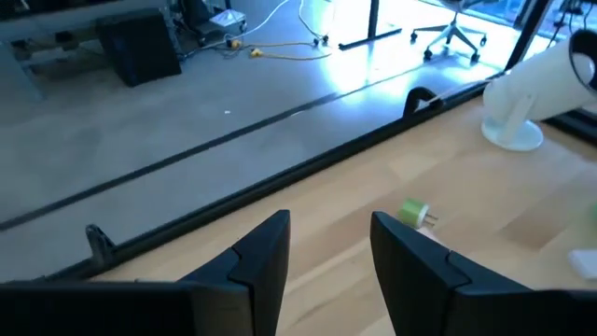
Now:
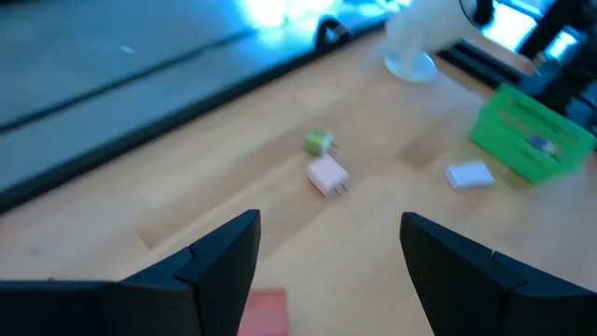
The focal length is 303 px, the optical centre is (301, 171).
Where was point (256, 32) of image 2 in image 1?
[337, 94]
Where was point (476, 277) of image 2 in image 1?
on the gripper
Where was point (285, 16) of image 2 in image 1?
[366, 79]
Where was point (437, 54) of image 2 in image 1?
[544, 121]
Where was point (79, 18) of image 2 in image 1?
[193, 88]
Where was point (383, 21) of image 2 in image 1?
[481, 91]
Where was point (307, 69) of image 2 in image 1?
[399, 137]
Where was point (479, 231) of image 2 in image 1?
out of view
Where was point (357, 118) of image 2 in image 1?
[454, 187]
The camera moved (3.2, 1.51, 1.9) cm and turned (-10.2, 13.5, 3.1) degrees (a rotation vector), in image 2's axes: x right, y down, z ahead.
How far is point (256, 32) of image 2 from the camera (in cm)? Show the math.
Same point in image 1: (337, 94)
Lens distortion: small
Without the rotation = (337, 94) rotated by (10.2, -13.5, -3.1) degrees = (259, 33)
Parallax in x = 259 - 256 = 3 px, too small to triangulate
Depth ≈ 214.9 cm
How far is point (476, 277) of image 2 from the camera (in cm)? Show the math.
Same point in image 1: it moves with the camera, so can't triangulate
Depth ≈ 6.6 cm
